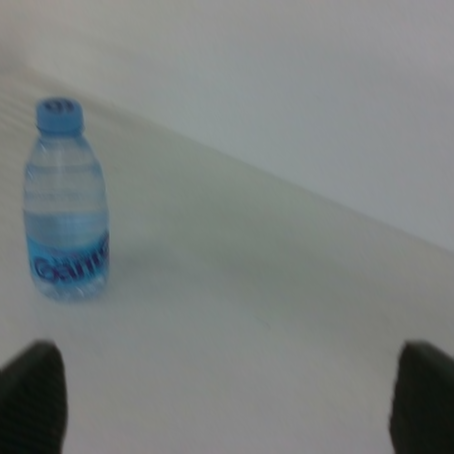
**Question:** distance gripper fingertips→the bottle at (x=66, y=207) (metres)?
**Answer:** 0.318

